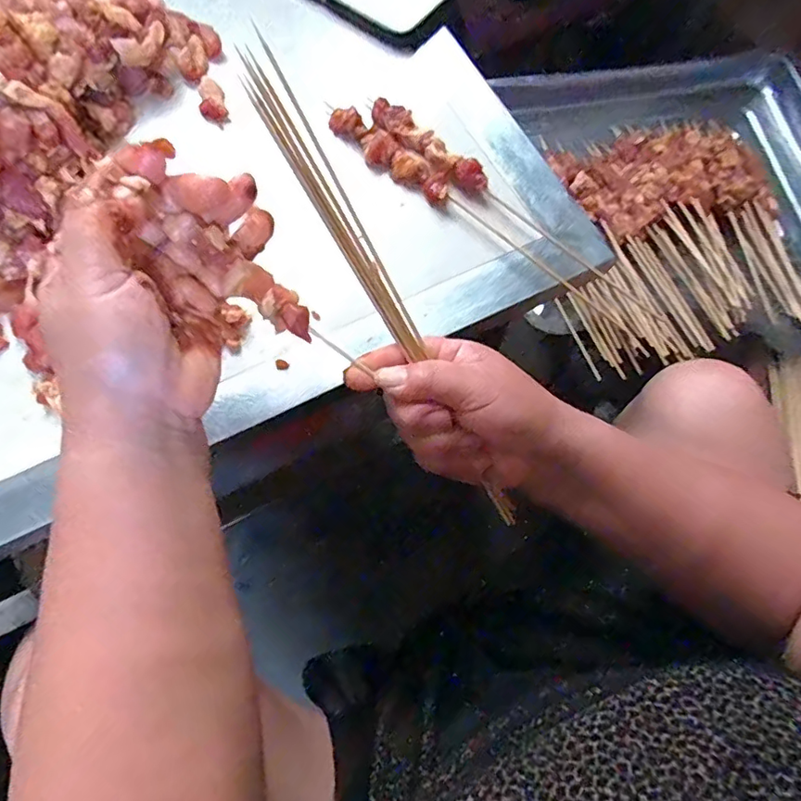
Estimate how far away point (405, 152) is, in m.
0.384
